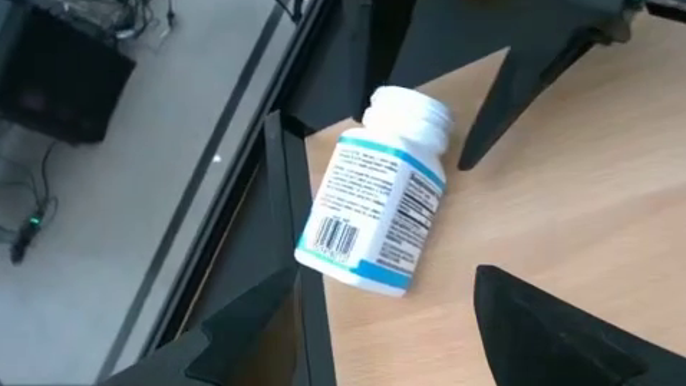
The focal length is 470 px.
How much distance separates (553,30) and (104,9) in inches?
104.35

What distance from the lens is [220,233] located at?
487mm

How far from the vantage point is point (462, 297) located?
19.8 cm

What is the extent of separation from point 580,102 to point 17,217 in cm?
282.2

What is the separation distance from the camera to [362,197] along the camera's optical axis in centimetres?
18.1

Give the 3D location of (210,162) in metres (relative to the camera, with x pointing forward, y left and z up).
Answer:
(1.780, 0.503, 0.114)

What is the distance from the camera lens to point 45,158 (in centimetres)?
246.1

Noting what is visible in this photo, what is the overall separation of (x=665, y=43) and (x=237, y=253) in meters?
0.40

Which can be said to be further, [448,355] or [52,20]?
[52,20]

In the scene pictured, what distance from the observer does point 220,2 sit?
2.03 meters

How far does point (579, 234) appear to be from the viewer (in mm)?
182

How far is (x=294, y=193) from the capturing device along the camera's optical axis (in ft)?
0.76

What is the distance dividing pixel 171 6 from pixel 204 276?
82.81 inches

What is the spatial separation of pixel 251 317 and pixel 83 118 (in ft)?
7.99

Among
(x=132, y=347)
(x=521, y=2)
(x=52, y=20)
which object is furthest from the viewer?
(x=52, y=20)

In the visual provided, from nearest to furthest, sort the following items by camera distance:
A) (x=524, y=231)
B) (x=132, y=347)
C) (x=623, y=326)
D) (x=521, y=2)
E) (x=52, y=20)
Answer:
1. (x=623, y=326)
2. (x=524, y=231)
3. (x=521, y=2)
4. (x=132, y=347)
5. (x=52, y=20)

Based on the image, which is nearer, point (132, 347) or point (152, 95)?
point (132, 347)

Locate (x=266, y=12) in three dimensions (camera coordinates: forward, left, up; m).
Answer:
(1.848, 0.301, 0.711)

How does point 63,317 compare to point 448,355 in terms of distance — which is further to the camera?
point 63,317

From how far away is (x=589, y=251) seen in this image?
0.18m

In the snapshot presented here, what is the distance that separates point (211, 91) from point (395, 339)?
1.84m

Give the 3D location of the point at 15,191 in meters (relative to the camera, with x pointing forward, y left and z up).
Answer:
(2.486, 1.740, 0.007)

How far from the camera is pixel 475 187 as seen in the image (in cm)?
21.0
